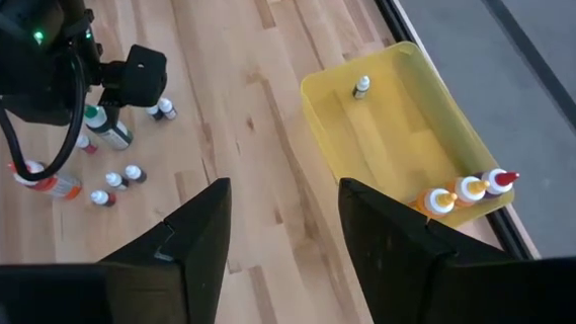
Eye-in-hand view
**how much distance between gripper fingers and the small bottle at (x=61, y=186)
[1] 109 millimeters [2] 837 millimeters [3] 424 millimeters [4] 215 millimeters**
[3] 424 millimeters

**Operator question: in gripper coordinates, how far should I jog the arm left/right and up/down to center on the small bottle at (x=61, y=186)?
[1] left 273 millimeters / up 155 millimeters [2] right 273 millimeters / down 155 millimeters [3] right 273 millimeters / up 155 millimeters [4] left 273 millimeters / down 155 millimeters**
[4] left 273 millimeters / down 155 millimeters

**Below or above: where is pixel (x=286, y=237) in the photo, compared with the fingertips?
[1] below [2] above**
[1] below

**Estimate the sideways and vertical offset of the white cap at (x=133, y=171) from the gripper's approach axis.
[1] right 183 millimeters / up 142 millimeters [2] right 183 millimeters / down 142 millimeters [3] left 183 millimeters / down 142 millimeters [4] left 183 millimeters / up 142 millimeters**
[3] left 183 millimeters / down 142 millimeters

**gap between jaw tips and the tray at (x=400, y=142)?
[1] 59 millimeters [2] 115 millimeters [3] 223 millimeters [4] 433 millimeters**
[4] 433 millimeters

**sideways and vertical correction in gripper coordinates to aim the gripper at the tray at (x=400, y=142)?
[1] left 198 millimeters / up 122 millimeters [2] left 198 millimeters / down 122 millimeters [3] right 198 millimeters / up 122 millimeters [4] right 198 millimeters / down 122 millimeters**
[4] right 198 millimeters / down 122 millimeters

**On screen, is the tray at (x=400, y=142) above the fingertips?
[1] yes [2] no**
[1] yes

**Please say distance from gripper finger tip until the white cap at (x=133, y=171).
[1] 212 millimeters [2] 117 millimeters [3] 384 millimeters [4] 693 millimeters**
[3] 384 millimeters

